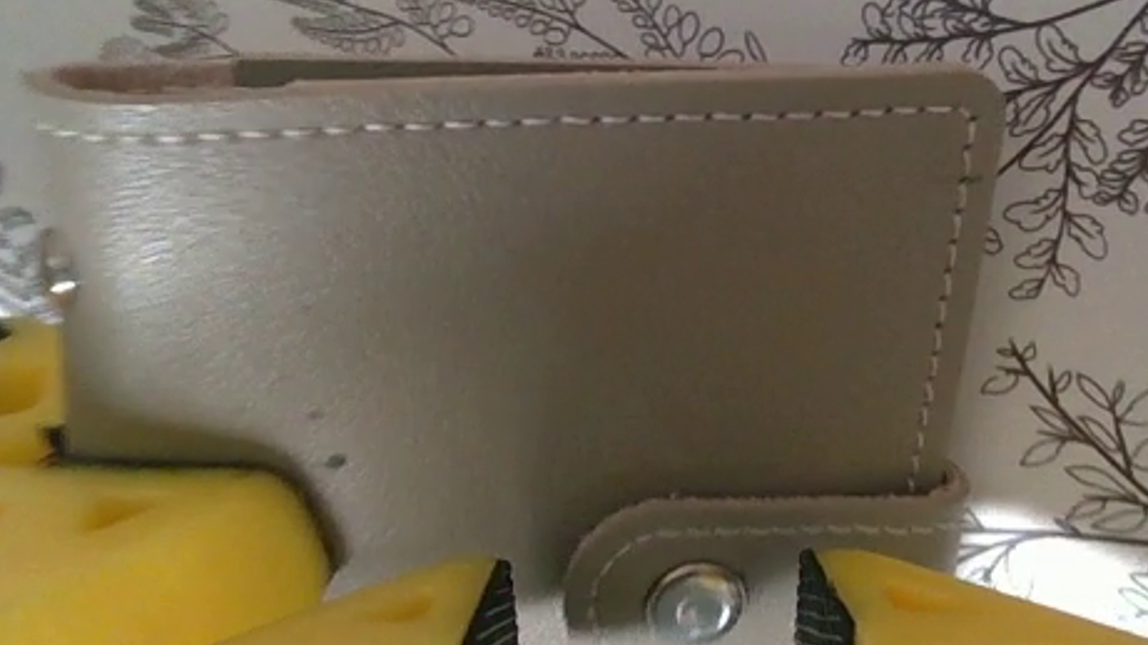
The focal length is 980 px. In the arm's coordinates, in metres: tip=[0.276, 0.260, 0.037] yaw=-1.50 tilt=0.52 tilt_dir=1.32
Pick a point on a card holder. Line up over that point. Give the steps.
Card holder: at (541, 277)
Where the gripper would land: (663, 589)
Error right in the image ≈ -0.009 m
Error up in the image ≈ 0.033 m
Image right, in the arm's axes = (cos(yaw), sin(yaw)) = (cos(-1.50), sin(-1.50)) = (0.071, -0.997)
Image up, in the arm's axes = (-sin(yaw), cos(yaw)) = (0.997, 0.071)
Move = error right × image right + error up × image up = -0.009 × (0.071, -0.997) + 0.033 × (0.997, 0.071) = (0.032, 0.011) m
Goal = tip + move = (0.276, 0.260) + (0.032, 0.011) = (0.308, 0.271) m
Length of the move = √(0.032² + 0.011²) = 0.034 m
Lined up before the move (within 0.02 m)? 0.034 ≥ 0.02, so no
